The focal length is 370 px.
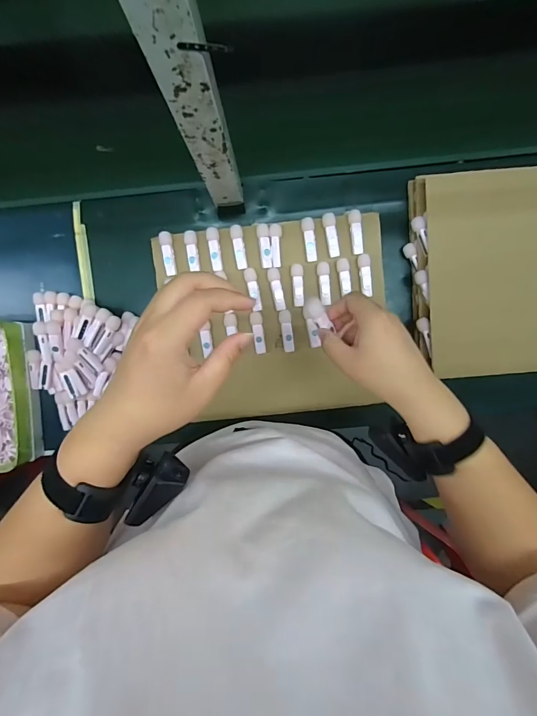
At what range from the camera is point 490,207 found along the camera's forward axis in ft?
1.970

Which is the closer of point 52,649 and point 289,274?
point 52,649

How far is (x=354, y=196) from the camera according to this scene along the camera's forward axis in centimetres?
58.7

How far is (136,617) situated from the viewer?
18.8 centimetres

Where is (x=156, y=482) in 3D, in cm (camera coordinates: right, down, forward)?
(-8.9, 9.9, 29.5)

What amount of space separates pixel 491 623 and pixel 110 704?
0.198 meters

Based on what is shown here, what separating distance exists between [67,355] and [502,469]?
0.589m

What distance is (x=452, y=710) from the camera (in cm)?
16.3

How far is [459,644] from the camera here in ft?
0.624

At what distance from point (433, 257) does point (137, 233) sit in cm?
51.3

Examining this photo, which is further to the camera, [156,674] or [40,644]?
[40,644]

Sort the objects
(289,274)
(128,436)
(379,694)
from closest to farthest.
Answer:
(379,694)
(128,436)
(289,274)

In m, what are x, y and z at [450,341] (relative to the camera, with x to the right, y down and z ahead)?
(0.329, -0.030, 0.669)

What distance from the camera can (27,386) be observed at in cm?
58.7

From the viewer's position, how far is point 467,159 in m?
0.597

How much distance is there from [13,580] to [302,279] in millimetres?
466

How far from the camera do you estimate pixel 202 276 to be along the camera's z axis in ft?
0.866

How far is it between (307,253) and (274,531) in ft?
1.386

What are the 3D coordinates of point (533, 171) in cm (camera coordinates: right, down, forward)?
(40.1, -28.3, 56.0)

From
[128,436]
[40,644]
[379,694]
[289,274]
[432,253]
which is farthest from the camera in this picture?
[432,253]

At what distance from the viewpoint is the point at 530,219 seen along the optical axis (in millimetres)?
566

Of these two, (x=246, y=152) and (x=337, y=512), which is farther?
(x=246, y=152)

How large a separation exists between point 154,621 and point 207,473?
0.131m
